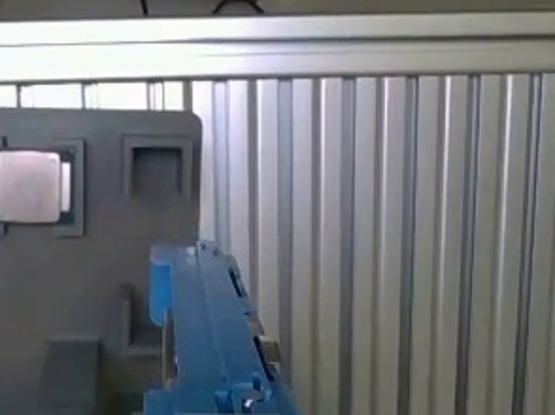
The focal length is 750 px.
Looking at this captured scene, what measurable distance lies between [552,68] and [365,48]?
0.392 feet

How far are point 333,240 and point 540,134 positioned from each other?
5.93 inches

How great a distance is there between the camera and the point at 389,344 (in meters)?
0.507

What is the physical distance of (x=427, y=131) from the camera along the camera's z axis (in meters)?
0.501

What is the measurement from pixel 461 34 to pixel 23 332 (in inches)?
13.03

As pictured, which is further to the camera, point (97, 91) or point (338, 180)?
point (338, 180)

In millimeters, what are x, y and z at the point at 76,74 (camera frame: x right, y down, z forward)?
(-122, -81, 444)

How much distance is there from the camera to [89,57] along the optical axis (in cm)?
44.5

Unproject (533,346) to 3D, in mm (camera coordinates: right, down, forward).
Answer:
(168, 93, 528)

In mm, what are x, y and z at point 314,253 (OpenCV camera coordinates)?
(23, 30, 493)

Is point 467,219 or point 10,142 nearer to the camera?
point 10,142

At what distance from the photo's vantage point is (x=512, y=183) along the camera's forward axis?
1.685 ft

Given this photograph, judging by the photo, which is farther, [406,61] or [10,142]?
[406,61]

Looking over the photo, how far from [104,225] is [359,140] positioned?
6.72 inches

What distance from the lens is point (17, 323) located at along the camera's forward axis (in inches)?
17.37

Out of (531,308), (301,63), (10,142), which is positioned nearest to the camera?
(10,142)

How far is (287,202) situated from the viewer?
19.15 inches

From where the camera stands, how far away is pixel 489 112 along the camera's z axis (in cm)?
50.6

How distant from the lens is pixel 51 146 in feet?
1.426

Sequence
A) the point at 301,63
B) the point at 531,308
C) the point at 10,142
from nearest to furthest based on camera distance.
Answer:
the point at 10,142 < the point at 301,63 < the point at 531,308

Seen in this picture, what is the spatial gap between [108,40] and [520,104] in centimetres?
26.5

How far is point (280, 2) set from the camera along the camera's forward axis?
4.172ft
